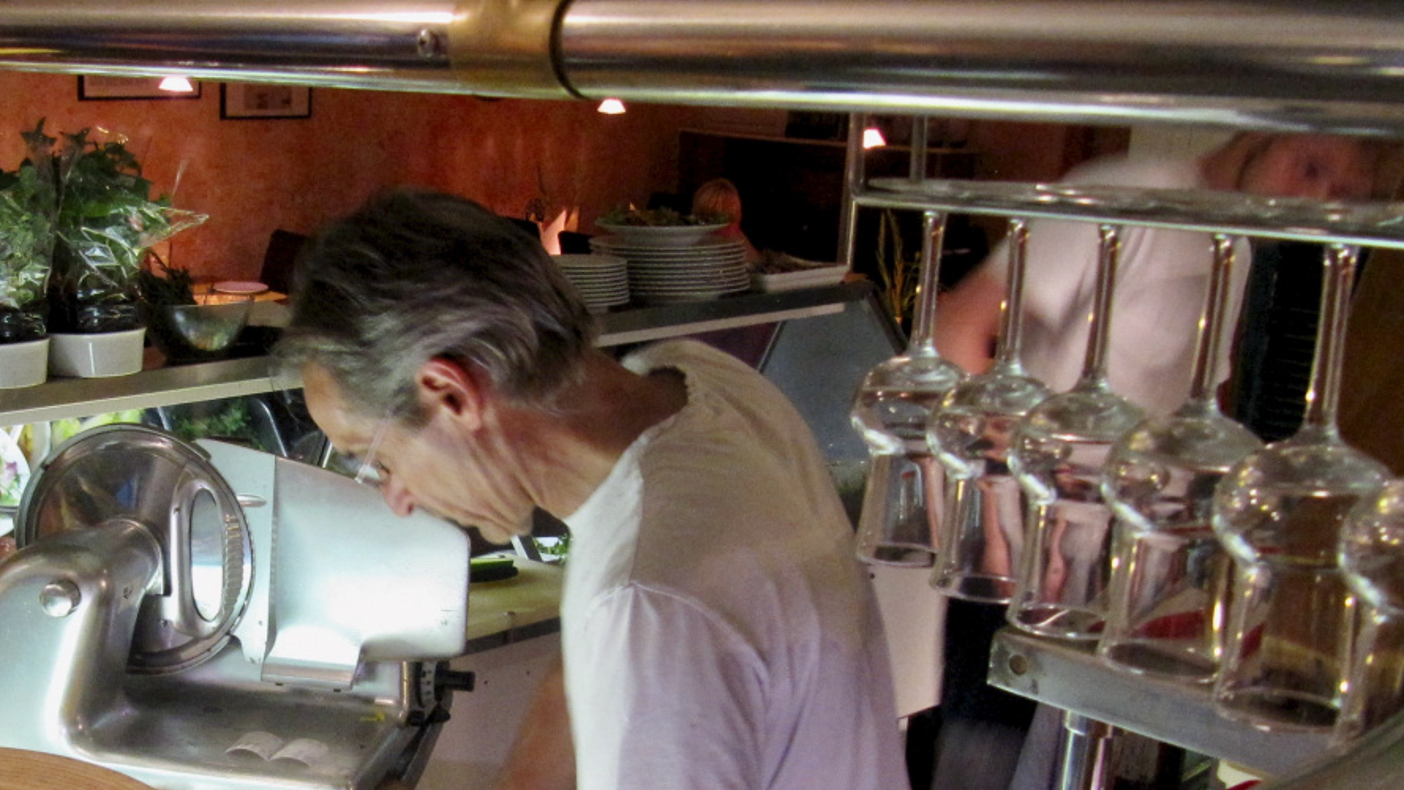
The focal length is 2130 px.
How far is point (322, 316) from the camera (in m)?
1.732
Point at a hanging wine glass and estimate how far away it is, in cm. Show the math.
Location: (1295, 545)
Opposite edges: (1267, 727), (1336, 245)
Size in the image = √((1336 − 1267)² + (727 − 245)²) = 487 px
Physical size ≈ 20.2 cm
Depth = focal length × physical size / size in the image = 2130 × 20.2 / 487 = 88.3 cm
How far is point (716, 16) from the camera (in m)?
0.792
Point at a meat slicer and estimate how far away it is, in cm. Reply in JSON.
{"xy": [210, 624], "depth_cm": 227.2}
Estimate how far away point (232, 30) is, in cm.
94.5
